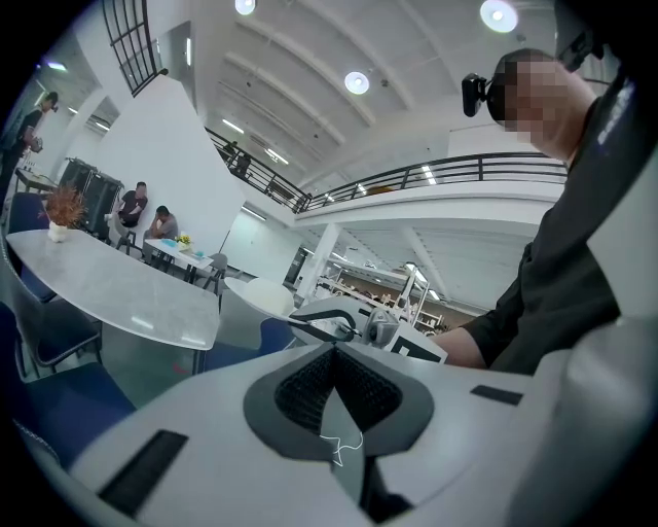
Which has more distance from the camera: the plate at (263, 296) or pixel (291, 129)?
pixel (291, 129)

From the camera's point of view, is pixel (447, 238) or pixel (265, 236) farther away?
pixel (265, 236)

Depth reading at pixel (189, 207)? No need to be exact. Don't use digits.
two hundred thirty-seven centimetres

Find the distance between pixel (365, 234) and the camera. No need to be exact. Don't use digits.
three hundred ninety-two centimetres

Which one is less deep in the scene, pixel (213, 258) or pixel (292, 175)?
pixel (213, 258)

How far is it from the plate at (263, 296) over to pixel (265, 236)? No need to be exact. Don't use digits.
six hundred fourteen centimetres

